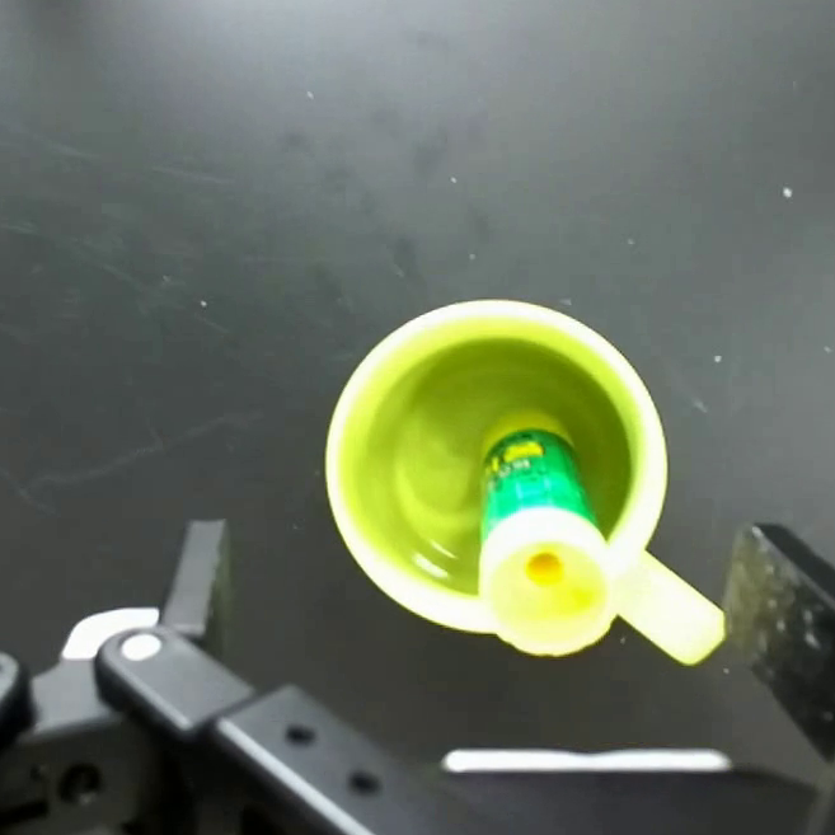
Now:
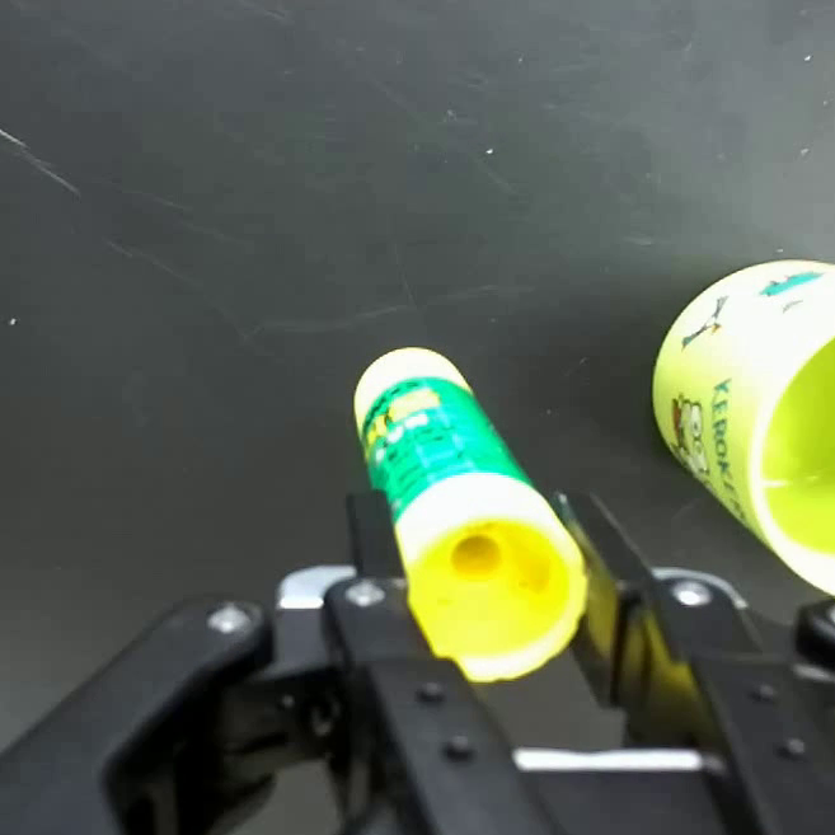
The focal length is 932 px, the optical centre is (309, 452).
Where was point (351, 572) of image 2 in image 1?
on the gripper
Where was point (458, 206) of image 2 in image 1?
[185, 353]
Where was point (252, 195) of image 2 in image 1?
[19, 371]
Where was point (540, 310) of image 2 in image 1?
[271, 434]
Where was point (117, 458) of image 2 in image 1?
out of view
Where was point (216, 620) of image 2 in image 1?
on the gripper
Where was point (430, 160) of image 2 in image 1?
[156, 319]
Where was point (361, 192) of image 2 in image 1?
[104, 355]
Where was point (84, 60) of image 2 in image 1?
out of view
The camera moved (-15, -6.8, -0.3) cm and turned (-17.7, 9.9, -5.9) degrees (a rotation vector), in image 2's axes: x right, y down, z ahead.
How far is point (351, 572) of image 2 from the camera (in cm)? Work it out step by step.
Same point in image 1: it moves with the camera, so can't triangulate
Depth by eye ≈ 13.7 cm
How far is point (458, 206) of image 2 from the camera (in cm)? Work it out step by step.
Same point in image 1: (185, 353)
Lens distortion: small
With the camera's turn undone = (185, 353) rotated by (17.7, -9.9, 5.9) degrees = (24, 7)
Shift in x = 24 - 458 = -434 px
Pixels from centre = 24 - 309 = -285 px
Depth = (focal length · move right - pixels from centre · move ahead) / shift = (932 · (-15) - (-285) · (-0.3)) / (-434) = (-13980 - 85.5) / (-434) = -14065.5 / (-434) = 32.4 cm
